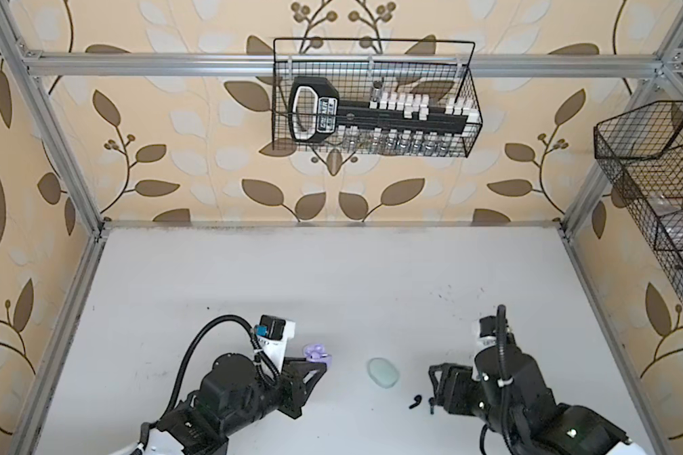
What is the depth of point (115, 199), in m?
1.213
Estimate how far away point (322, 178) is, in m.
1.157
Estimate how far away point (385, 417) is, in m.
0.913
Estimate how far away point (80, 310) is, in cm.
108.9
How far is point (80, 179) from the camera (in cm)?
115.6
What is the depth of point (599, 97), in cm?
99.9
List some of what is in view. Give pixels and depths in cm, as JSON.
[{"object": "black tool in basket", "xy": [317, 110], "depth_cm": 84.7}]
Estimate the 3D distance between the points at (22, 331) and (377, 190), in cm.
81.6
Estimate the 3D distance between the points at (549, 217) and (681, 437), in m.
0.565
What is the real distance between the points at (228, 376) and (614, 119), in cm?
76.9
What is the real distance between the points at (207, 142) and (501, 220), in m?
0.738
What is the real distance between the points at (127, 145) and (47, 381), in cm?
52.4
